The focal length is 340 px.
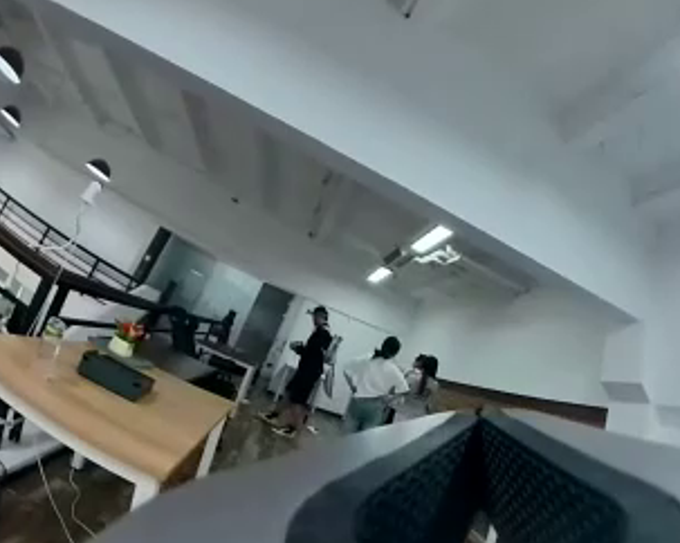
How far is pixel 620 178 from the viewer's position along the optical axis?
2136 millimetres

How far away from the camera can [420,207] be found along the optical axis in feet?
6.266

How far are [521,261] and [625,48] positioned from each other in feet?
5.302

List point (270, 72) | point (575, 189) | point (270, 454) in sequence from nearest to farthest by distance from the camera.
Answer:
point (270, 72) < point (575, 189) < point (270, 454)

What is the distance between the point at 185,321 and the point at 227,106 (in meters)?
2.384

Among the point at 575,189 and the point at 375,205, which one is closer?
the point at 575,189

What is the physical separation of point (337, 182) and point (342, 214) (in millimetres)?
1079

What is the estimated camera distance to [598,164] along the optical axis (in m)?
2.108

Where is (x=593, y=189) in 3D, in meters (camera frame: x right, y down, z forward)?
(1.908, -0.633, 2.057)

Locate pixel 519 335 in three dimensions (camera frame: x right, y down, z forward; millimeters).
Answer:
(2133, 839, 3737)

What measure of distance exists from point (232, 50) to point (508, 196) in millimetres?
1865

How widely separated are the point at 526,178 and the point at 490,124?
449mm

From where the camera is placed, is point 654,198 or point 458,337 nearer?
point 654,198

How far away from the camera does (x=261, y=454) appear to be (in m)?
3.477

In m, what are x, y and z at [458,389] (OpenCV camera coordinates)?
(1.646, 1.777, 4.690)

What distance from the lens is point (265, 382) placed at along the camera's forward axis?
730.0cm

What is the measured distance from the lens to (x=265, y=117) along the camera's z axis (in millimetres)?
1784

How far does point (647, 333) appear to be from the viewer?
5.991 ft

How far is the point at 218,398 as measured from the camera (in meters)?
1.953

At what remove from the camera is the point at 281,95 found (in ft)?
5.830

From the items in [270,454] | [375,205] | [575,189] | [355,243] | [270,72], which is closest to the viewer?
[270,72]

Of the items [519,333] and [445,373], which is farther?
[445,373]

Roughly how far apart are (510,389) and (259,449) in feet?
9.327
